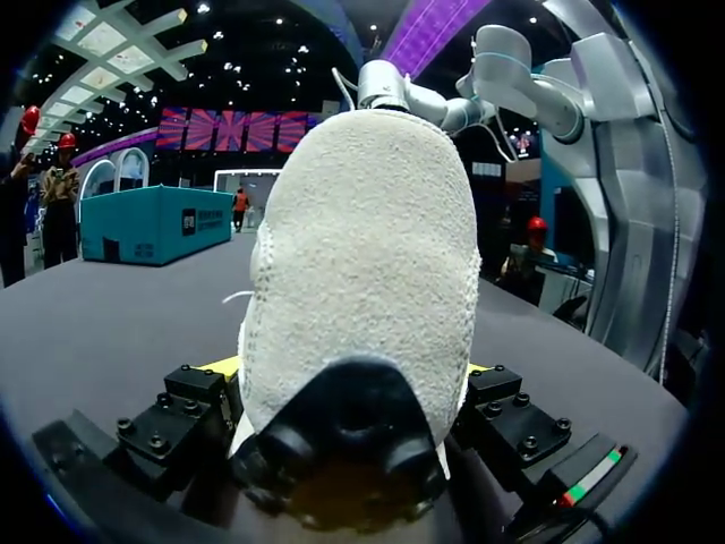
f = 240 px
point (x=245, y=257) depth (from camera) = 0.44m
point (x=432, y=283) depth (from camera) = 0.06m
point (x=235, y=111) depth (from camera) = 4.26m
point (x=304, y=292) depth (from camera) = 0.05m
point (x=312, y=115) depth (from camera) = 4.92m
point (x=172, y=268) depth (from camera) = 0.33m
